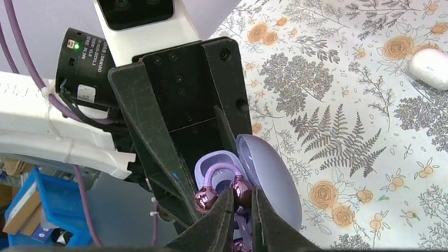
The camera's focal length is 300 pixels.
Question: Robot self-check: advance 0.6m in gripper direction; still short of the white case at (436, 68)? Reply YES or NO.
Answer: NO.

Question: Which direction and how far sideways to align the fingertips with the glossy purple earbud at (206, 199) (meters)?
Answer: 0.018 left

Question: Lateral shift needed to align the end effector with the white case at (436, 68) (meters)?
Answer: 0.238 right

